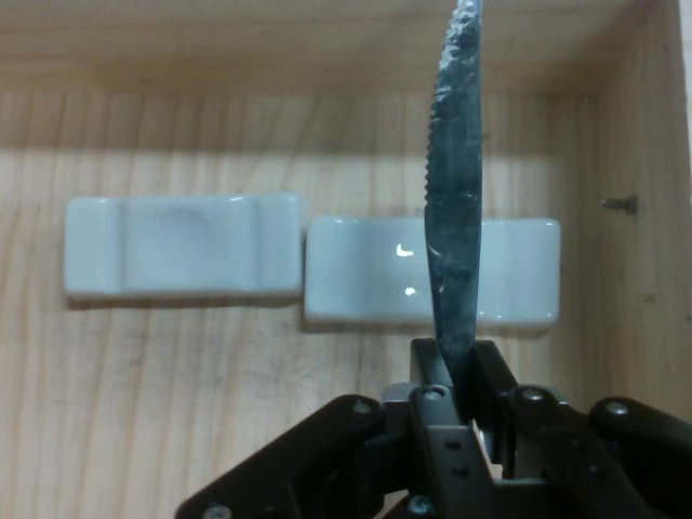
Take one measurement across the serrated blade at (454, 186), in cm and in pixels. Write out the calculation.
Actual size: about 1.4 cm
Endpoints: (425, 186), (481, 187)
Apparent size = sqrt((481 - 425)^2 + (187 - 186)^2) = 56 px
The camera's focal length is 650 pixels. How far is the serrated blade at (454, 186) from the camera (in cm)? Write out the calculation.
Distance = focal length * actual size / apparent size = 650 * 1.4 / 56 = 16.2 cm
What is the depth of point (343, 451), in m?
0.12
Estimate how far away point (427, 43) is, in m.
0.27
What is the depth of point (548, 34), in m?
0.27
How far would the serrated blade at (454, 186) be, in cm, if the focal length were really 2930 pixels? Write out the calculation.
Distance = focal length * actual size / apparent size = 2930 * 1.4 / 56 = 73.2 cm
